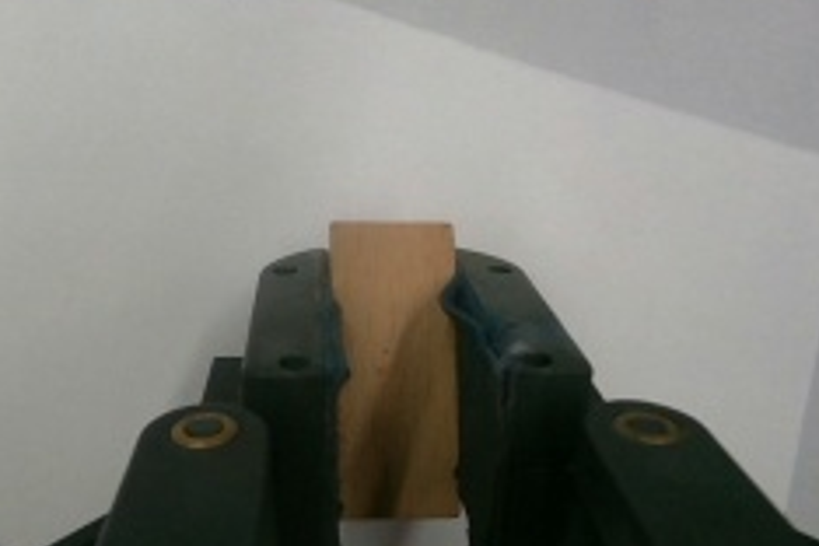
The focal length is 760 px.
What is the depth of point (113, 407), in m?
0.108
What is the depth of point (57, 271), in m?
0.110
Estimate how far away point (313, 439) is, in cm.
8.2
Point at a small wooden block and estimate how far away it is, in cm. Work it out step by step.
Position in the image: (397, 369)
Endpoints: (393, 221), (397, 515)
Apparent span = sqrt((397 - 393)**2 + (515 - 221)**2) = 294 px
Physical span ~ 3.9 cm
Distance = focal length * physical span / apparent span = 760 * 3.9 / 294 = 10.1 cm
